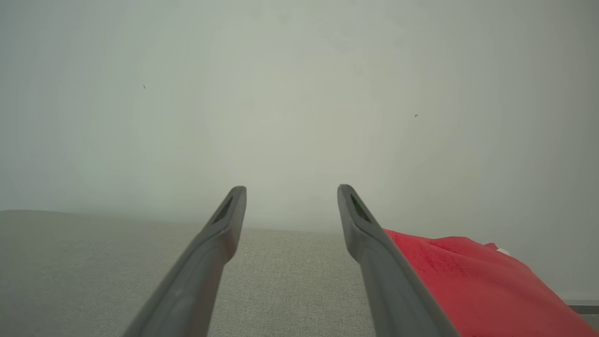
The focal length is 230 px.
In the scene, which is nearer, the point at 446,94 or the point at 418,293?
the point at 418,293

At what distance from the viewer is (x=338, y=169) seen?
1.712ft

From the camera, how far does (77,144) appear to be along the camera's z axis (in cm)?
55.9

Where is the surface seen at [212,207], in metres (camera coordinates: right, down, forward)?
(-0.221, 0.052, 0.586)

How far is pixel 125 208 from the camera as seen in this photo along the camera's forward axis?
24.09 inches

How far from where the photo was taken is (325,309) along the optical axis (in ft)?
0.891

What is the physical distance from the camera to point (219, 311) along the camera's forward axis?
26.3 centimetres

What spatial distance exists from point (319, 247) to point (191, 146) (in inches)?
14.86

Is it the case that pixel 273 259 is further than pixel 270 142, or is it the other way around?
pixel 270 142

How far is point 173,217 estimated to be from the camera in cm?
60.8

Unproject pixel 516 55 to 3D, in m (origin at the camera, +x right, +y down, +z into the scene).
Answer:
(0.411, -0.247, 0.411)

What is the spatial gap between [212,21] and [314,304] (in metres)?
0.534

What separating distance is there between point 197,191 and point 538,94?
762 millimetres

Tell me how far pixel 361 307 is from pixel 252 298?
0.435 ft

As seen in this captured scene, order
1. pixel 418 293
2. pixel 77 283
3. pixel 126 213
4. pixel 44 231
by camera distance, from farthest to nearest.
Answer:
pixel 126 213 > pixel 44 231 > pixel 77 283 > pixel 418 293

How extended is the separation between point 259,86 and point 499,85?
476 millimetres

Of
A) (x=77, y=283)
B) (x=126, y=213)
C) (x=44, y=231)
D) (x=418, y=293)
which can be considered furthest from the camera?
(x=126, y=213)

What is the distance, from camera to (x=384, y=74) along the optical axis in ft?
1.470

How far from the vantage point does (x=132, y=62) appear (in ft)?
1.593

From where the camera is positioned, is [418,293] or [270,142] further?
[270,142]

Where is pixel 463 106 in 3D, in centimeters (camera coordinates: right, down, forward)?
(32.9, -16.0, 45.1)

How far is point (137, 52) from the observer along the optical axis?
0.478 metres

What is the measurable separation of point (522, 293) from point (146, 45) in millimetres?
728
